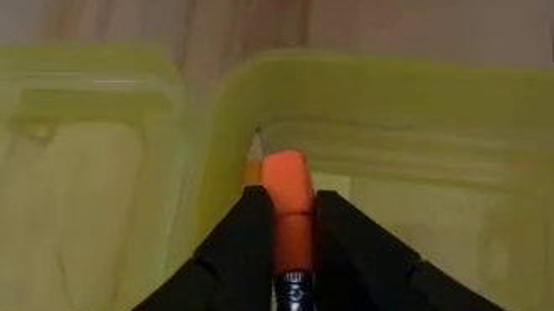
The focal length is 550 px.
the orange pencil located at (286, 184) depth value (centimeters): 10.2
the orange pencil located at (286, 184) → the surface at (12, 234) length (centimeters): 13.9
the surface at (12, 234) depth from viewpoint (centimeters): 19.6
distance camera to the surface at (71, 254) (centimeters): 19.2
excess range of the surface at (145, 165) relative to the surface at (225, 303) (centimeters): 13.7
